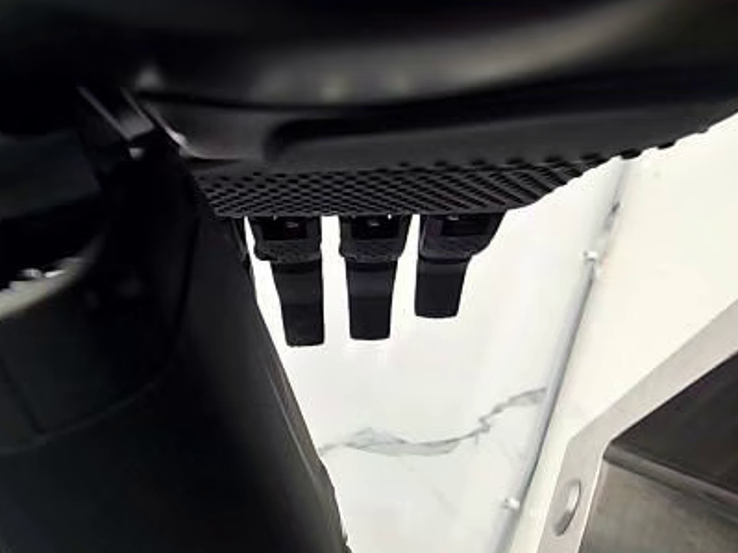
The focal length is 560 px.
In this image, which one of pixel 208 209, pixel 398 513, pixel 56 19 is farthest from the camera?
pixel 398 513

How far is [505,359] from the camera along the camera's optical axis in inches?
19.04

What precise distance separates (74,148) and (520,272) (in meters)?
0.50

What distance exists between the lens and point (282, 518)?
0.07 metres

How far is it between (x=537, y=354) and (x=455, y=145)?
0.45 m

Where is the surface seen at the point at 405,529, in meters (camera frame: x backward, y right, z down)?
(-0.419, 0.028, 0.194)

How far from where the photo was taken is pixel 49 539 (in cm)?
5.6

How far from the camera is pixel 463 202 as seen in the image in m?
0.09

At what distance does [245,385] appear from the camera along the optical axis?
0.222 feet

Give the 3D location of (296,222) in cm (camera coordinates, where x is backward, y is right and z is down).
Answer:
(-12.5, -1.6, -1.2)

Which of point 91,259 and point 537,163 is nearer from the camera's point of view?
point 91,259

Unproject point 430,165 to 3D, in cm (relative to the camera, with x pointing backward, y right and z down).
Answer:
(-7.0, 0.7, -1.3)

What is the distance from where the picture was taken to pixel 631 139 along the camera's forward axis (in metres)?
0.07

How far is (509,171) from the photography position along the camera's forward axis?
77 mm

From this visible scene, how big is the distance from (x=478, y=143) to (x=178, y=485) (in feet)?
0.17

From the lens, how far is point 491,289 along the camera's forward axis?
514mm

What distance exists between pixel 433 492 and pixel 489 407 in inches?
3.29

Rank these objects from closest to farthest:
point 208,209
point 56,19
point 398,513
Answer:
point 56,19, point 208,209, point 398,513

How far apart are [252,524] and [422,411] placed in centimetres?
40.6

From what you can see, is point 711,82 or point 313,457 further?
point 313,457

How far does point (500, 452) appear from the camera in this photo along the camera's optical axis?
1.472 feet

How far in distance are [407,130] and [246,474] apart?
0.04m

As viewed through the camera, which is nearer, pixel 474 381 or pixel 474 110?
pixel 474 110
